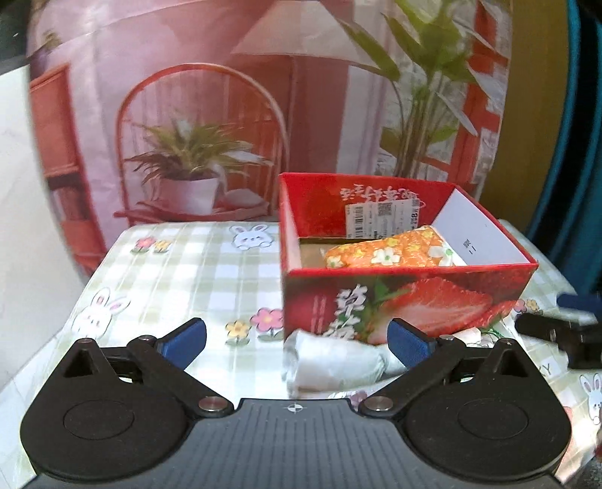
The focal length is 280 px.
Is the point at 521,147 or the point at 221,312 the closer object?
the point at 221,312

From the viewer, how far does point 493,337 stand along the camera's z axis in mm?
273

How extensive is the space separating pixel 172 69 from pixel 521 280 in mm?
654

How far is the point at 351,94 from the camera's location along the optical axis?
0.47 m

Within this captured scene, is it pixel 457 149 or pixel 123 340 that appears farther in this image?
pixel 457 149

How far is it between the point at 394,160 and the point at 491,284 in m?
0.41

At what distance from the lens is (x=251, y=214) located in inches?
24.15

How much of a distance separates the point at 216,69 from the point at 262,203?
30.2cm

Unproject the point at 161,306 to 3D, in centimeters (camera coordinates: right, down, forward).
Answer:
(-17.8, 7.0, 33.7)

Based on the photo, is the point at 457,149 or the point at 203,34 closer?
the point at 203,34

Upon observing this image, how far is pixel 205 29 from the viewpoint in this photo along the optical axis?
1.246ft

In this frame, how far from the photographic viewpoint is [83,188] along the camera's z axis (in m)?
0.57

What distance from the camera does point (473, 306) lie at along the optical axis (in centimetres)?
25.6

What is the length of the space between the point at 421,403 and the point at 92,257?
3.025 ft

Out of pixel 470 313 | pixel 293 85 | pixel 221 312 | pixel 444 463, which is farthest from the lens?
pixel 293 85

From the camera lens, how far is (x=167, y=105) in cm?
46.5

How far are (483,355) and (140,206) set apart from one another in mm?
703

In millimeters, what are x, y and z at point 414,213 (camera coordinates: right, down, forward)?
(196, -66, 433)

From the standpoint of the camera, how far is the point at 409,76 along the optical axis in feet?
1.47

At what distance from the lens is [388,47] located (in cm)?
41.0

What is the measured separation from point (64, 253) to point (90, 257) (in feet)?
0.84

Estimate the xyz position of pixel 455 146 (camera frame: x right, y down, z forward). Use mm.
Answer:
(363, -244, 535)

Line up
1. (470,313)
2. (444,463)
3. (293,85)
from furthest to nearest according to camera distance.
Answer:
(293,85), (470,313), (444,463)
